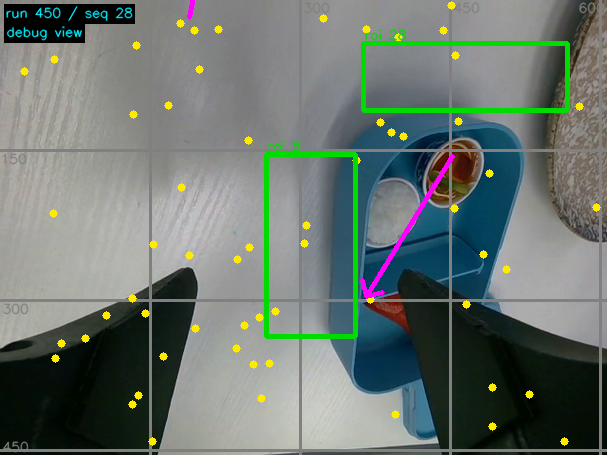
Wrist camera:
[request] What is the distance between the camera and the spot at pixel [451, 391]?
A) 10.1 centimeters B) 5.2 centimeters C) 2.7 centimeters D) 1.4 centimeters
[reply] A
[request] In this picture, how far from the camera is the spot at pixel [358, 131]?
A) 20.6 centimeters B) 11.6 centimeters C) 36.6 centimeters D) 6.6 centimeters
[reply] A
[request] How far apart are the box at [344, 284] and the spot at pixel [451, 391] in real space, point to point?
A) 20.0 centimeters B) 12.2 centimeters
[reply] B
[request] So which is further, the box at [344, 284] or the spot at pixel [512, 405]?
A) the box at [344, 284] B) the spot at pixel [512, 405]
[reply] A
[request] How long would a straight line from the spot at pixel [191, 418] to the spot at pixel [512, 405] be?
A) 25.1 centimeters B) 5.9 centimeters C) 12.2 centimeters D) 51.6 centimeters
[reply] A
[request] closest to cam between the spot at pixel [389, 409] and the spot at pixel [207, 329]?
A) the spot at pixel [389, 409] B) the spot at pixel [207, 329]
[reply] B
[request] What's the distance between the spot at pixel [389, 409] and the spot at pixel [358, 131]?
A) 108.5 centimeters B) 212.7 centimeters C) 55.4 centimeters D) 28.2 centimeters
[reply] D
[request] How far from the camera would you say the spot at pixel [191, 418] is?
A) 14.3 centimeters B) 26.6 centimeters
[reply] B
